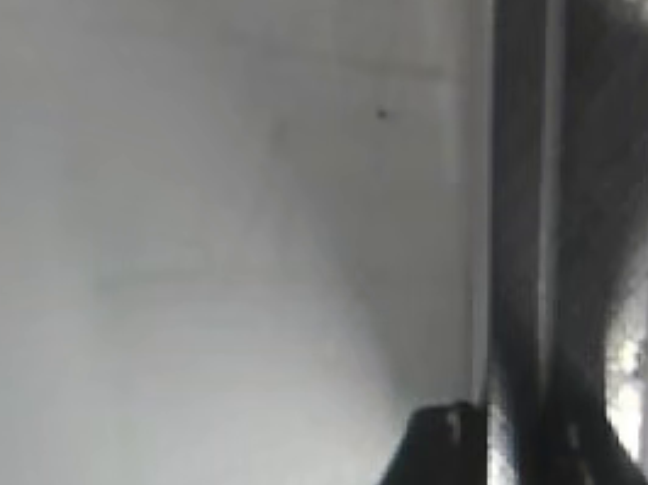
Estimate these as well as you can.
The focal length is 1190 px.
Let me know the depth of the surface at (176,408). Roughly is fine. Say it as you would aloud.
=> One hundred twenty-six millimetres
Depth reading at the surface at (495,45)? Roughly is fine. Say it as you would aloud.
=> One hundred thirteen millimetres
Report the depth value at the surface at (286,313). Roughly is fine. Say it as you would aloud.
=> One hundred twenty-two millimetres
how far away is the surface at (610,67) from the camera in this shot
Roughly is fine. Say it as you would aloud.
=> One hundred thirteen millimetres
